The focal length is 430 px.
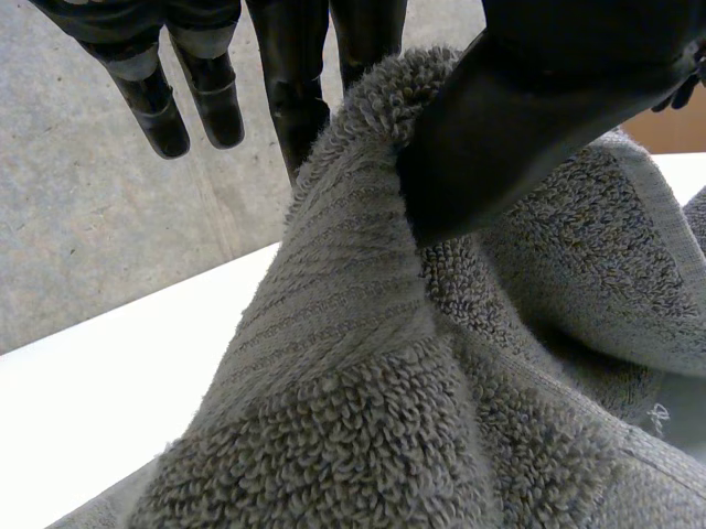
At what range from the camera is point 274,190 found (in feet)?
2.526

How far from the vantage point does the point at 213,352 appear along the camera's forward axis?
0.437 metres

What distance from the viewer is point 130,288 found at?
0.657m

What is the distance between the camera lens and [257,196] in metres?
0.754

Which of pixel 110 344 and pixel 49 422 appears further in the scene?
pixel 110 344

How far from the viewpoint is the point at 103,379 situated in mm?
438

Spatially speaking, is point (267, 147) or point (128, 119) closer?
point (128, 119)

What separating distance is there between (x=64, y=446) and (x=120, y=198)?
392 millimetres

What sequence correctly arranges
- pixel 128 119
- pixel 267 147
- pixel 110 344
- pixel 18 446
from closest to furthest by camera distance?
pixel 18 446 < pixel 110 344 < pixel 128 119 < pixel 267 147

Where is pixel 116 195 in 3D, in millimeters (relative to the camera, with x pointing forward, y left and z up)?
(626, 346, 106)

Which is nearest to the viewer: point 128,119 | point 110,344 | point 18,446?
point 18,446

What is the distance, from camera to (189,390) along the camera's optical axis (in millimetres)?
381

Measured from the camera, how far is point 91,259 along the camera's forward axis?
62.1cm

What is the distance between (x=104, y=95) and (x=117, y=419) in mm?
461

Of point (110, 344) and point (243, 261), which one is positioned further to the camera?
point (243, 261)

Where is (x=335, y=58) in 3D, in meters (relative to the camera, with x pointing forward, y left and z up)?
(0.795, 0.034, 0.387)

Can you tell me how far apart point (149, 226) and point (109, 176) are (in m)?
0.088

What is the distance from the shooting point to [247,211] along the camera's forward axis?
0.747 m

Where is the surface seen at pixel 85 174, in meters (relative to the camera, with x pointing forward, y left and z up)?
(0.600, 0.375, 0.131)

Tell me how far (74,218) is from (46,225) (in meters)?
0.034

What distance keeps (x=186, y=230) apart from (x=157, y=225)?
0.150 feet

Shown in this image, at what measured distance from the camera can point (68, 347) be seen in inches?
21.31

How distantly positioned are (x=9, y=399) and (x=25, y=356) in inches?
4.85
